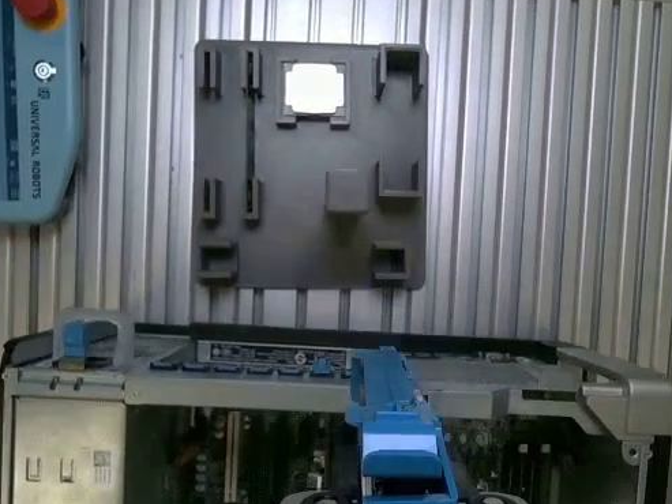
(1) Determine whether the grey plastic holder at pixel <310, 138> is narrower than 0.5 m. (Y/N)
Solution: Y
